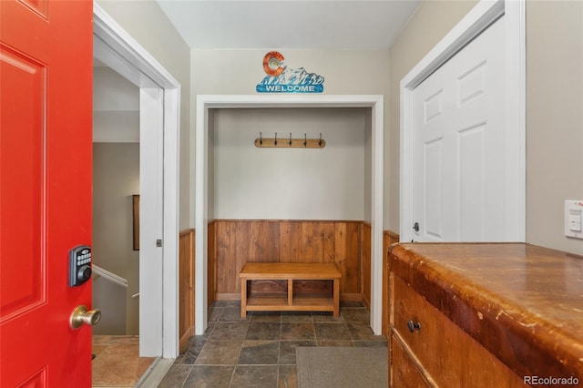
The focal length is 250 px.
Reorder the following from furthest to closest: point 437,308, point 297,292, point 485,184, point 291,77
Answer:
point 297,292, point 291,77, point 485,184, point 437,308

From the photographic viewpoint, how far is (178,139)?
201cm

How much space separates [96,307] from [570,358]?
449 cm

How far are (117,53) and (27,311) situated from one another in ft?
4.55

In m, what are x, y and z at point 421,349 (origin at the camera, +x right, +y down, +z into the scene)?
(0.33, 0.40, 0.65)

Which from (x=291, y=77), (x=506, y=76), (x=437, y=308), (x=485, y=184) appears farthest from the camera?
(x=291, y=77)

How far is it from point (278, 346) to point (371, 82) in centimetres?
248

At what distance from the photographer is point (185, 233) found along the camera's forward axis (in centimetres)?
215

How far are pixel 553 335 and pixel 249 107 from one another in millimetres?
2423

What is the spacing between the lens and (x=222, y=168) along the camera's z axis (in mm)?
3121

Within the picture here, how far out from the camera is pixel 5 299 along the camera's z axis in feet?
1.91

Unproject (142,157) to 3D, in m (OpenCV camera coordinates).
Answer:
(-1.16, -0.29, 1.96)

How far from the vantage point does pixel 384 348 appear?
2146mm

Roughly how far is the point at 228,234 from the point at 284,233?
70 cm

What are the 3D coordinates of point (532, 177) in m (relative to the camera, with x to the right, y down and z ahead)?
(0.90, -0.06, 0.94)

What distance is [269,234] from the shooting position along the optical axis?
10.2 ft

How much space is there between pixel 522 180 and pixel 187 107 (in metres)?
2.31

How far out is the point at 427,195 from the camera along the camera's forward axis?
1.73 metres

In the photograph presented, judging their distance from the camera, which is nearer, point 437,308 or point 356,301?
point 437,308

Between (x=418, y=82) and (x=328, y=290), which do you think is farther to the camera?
(x=328, y=290)

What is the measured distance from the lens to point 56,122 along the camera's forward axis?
73 centimetres

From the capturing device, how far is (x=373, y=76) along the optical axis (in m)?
2.30

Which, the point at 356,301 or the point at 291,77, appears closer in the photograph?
the point at 291,77
